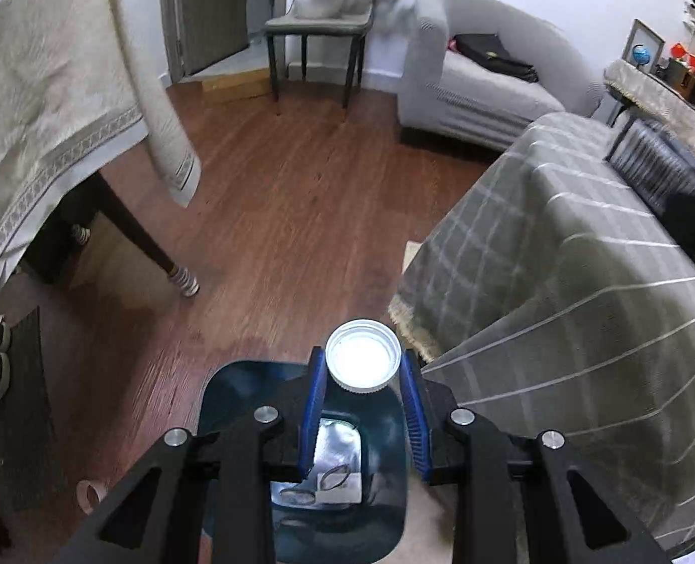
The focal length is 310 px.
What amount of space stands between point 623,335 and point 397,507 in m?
0.28

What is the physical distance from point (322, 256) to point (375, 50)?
1.23 m

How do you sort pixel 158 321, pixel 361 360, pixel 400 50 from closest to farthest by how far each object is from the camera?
pixel 361 360 < pixel 158 321 < pixel 400 50

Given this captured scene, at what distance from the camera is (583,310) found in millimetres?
113

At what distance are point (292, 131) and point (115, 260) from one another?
0.80 metres

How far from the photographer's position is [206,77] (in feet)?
5.03

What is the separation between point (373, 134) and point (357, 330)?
115.8cm

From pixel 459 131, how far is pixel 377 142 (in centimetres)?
31.1

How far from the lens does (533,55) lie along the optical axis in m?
0.85

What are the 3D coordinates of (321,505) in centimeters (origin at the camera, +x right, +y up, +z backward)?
(-5.0, -39.3, -43.5)

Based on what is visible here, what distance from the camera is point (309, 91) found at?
1.34 meters

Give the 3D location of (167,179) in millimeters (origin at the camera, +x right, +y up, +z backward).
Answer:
(-278, 155, -395)

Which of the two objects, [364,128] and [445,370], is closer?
[445,370]

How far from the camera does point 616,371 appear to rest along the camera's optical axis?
0.10 meters

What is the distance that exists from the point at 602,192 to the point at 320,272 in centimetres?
62.9

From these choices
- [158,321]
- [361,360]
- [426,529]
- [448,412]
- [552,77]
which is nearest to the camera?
[448,412]

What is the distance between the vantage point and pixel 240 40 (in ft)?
6.19

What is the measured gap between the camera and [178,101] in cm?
132.3

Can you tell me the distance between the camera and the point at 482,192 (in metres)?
0.25

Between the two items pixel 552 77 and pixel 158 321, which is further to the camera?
pixel 552 77

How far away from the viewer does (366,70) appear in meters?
1.33

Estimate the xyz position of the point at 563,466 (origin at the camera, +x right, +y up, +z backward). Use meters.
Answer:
(0.052, -0.045, -0.051)
